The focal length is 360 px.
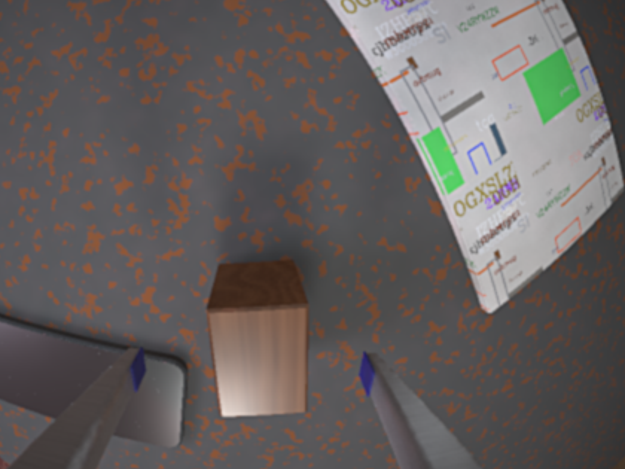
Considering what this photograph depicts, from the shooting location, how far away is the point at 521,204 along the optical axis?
0.188 meters

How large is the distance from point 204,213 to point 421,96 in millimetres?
122

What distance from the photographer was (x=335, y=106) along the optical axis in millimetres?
168

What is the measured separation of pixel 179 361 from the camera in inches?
7.19

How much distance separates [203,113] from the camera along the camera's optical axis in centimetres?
15.8

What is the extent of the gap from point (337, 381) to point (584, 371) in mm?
249

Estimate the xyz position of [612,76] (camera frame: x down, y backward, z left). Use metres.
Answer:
(-0.114, -0.192, -0.234)

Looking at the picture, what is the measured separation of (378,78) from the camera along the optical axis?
16.7 centimetres

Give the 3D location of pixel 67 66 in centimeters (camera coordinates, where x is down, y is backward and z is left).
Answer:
(-8.7, -13.9, 12.1)

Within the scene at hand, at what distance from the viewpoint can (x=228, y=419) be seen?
20.3 cm

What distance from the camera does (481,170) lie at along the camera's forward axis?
7.03 inches

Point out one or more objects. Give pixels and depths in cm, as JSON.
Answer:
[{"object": "phone", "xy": [67, 368], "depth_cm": 17.0}, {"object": "block", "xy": [259, 338], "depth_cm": 13.2}, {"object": "book", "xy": [479, 81], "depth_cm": 16.7}]

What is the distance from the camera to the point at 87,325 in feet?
0.570
